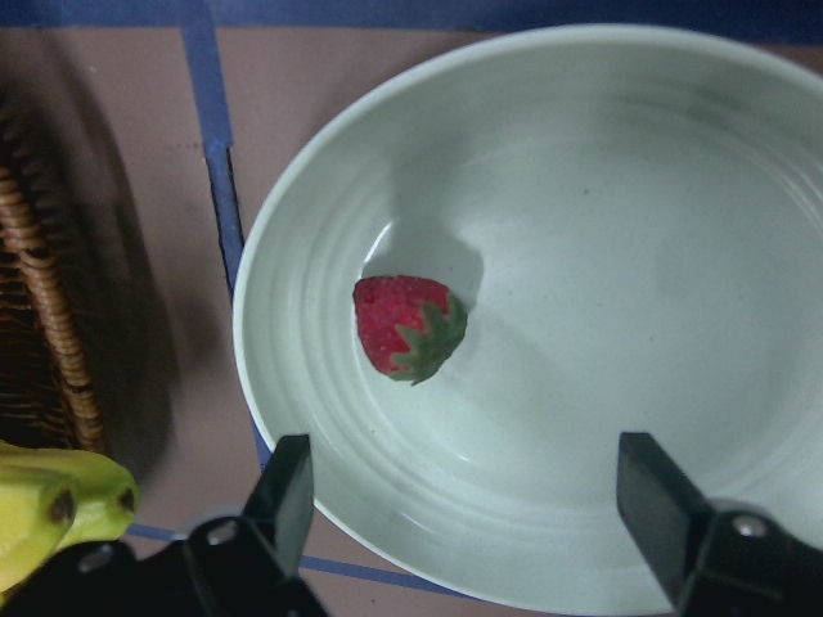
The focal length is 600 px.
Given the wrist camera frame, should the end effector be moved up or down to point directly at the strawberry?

Up

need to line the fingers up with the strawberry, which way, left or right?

Left

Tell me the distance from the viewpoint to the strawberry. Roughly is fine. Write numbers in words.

Six inches

